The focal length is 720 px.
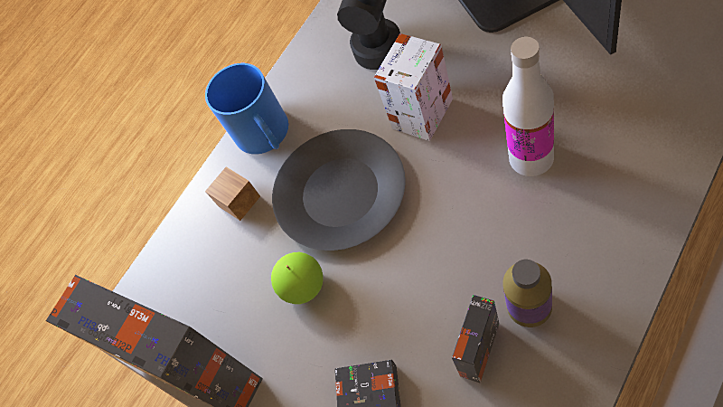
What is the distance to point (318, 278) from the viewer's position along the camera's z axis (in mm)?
922

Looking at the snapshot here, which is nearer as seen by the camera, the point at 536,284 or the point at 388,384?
the point at 536,284

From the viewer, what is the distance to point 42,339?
1.819 m

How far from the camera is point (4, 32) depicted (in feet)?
7.924

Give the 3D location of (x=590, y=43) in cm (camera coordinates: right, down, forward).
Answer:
(33.2, -23.1, 103.8)

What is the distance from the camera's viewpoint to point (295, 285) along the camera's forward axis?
0.906 m

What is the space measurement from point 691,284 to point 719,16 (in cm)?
68.4

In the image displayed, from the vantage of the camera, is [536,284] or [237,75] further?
[237,75]

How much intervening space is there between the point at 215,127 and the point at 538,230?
50.32 inches

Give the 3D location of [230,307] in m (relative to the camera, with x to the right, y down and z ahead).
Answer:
(-0.178, 0.142, 0.977)

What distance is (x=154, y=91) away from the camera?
83.67 inches

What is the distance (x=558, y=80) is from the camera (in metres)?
1.022

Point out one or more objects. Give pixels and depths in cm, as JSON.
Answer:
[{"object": "mug", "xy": [253, 118], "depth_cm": 100.5}, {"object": "cube", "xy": [232, 194], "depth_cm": 100.6}, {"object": "plate", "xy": [338, 189], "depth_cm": 101.9}, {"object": "bottle", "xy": [529, 111], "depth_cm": 83.6}]

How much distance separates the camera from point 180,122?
2.046 meters

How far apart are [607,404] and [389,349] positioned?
0.261 m

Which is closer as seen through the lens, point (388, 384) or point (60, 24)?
point (388, 384)

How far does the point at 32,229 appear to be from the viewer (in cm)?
199.2

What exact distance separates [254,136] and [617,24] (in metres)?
0.513
